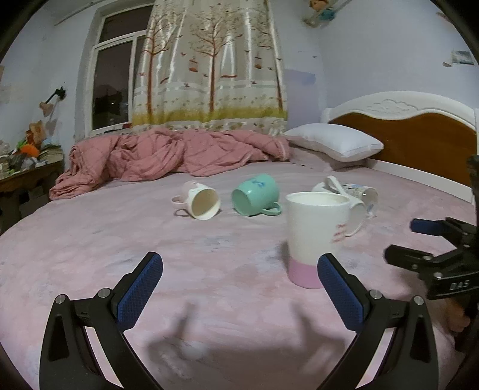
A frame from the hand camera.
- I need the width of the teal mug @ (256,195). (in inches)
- 4.6 inches
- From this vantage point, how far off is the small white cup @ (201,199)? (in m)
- 0.432 meters
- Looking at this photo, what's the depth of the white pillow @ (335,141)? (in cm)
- 84.3 centimeters
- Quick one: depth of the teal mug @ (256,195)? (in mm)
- 415 millimeters
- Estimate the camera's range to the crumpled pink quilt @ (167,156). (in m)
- 0.935 meters
